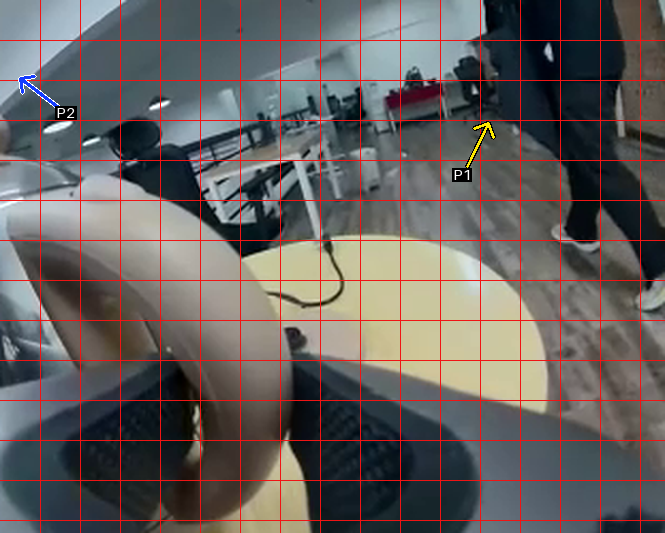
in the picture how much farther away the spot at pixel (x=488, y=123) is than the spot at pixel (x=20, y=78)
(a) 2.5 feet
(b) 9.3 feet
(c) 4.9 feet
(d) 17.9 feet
b
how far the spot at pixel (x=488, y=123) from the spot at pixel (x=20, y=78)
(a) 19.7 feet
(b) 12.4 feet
a
